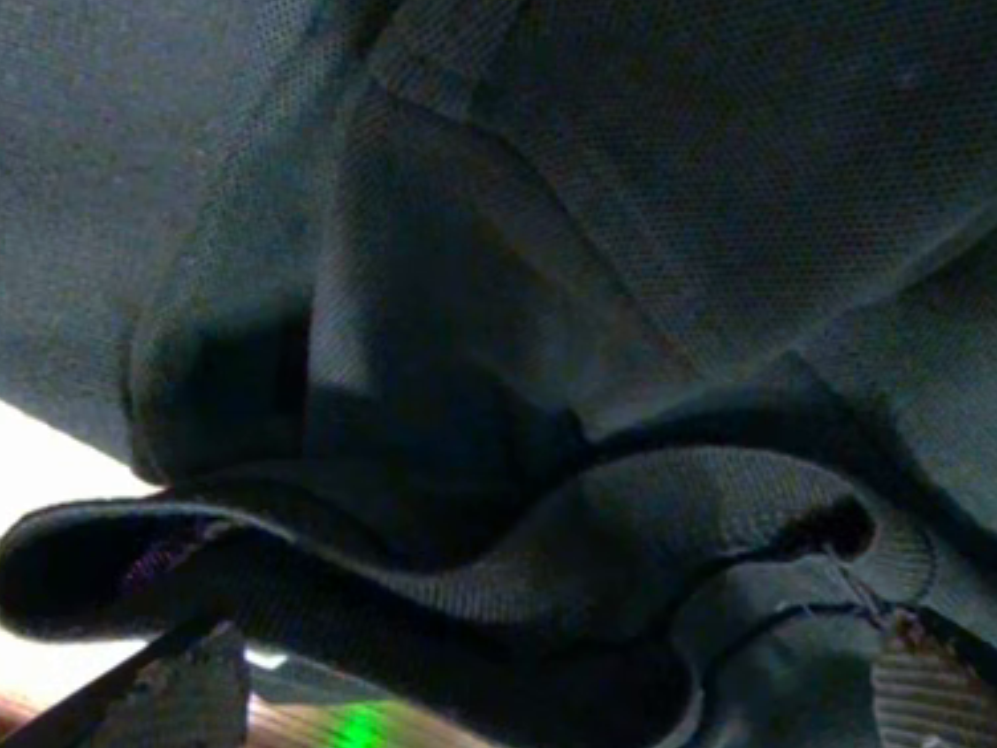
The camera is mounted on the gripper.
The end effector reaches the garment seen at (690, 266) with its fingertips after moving 1.6 centimeters right, 3.7 centimeters up and 2.3 centimeters forward.
